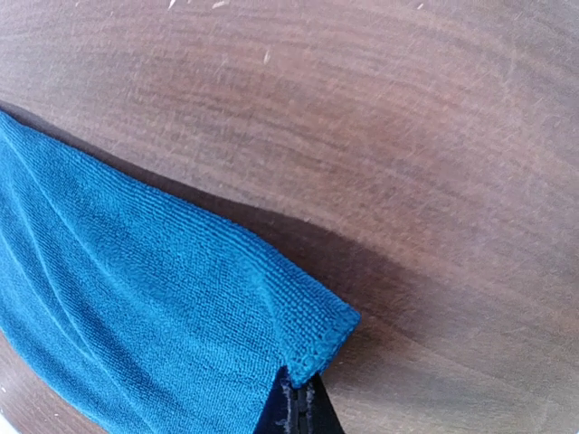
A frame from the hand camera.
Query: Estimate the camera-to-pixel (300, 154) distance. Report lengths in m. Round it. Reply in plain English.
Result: Along the camera's viewing axis, pixel (300, 154) is 0.10m out.
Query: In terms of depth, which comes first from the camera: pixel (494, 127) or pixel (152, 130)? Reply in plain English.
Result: Measured from the camera, the closer of pixel (494, 127) and pixel (152, 130) is pixel (494, 127).
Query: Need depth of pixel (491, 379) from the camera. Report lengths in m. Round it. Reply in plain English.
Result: The z-distance from the camera to pixel (491, 379) is 0.09m.
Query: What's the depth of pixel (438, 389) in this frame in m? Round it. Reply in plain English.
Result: The distance between the lens and pixel (438, 389) is 0.09m.
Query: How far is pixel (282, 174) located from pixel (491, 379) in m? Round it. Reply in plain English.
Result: The distance from pixel (282, 174) to pixel (491, 379) is 0.11m.
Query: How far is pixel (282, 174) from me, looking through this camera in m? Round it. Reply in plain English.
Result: Along the camera's viewing axis, pixel (282, 174) is 0.10m out.
